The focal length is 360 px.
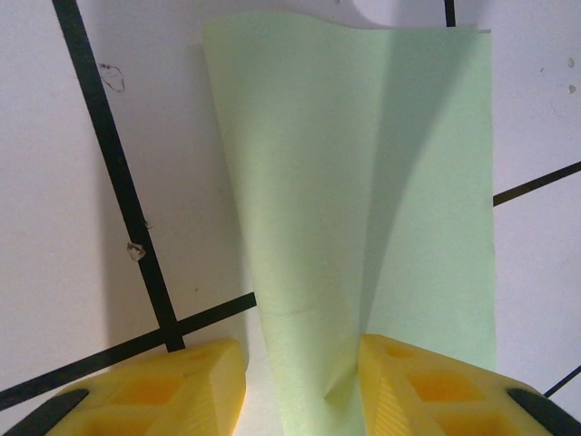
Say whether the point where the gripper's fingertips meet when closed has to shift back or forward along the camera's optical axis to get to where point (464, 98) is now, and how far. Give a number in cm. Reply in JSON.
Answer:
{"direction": "forward", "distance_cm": 1.8}

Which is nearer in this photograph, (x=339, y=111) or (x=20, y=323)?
(x=20, y=323)

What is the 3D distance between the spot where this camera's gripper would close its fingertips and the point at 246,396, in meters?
0.018

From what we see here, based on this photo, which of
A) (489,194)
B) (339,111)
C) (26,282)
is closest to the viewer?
(26,282)

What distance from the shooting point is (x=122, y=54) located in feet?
0.231

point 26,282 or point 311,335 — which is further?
point 311,335

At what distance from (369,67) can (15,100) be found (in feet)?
0.258

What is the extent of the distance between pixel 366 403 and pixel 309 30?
3.62 inches

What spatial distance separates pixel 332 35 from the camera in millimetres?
88

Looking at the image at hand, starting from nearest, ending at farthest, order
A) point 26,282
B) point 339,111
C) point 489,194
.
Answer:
point 26,282, point 339,111, point 489,194

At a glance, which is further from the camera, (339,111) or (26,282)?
(339,111)

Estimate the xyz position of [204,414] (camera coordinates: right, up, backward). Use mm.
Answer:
(-16, -37, -68)

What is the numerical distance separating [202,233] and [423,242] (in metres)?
0.069

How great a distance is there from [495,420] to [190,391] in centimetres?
5.2

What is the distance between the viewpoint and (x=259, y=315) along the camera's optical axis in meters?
0.092

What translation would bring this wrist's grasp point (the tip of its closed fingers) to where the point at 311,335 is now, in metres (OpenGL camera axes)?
(0.005, 0.003, -0.003)

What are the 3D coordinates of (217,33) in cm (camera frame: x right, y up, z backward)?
(-1.5, 4.1, -7.7)

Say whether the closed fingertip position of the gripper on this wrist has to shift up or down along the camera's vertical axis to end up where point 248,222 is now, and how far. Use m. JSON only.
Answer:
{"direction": "up", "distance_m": 0.034}

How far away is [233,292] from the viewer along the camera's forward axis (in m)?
0.088

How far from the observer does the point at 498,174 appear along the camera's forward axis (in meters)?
0.125

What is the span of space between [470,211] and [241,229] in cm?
8.1

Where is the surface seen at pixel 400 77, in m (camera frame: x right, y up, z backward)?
(0.031, 0.040, -0.099)

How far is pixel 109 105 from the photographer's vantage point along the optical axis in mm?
71

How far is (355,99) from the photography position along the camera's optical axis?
0.306ft

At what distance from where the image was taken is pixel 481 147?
0.119 metres

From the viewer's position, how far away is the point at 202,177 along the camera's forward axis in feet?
0.265

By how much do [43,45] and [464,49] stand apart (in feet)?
0.363
